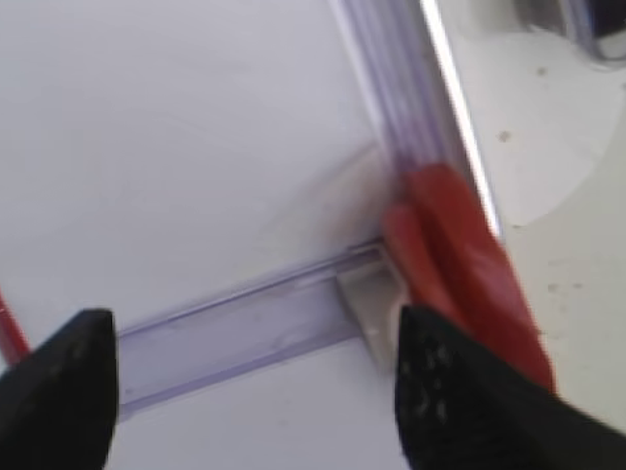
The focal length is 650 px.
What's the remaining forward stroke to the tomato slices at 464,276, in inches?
2.2 in
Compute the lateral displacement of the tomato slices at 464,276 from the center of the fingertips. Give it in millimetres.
right by 58 mm
